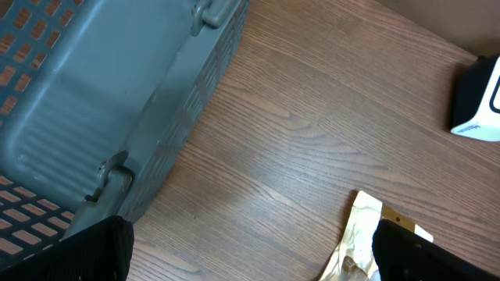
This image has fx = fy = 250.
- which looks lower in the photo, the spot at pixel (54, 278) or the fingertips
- The spot at pixel (54, 278)
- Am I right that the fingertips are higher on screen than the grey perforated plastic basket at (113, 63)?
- No
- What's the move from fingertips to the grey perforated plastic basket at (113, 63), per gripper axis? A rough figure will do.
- Left: 0.21 m, up: 0.01 m, forward: 0.33 m
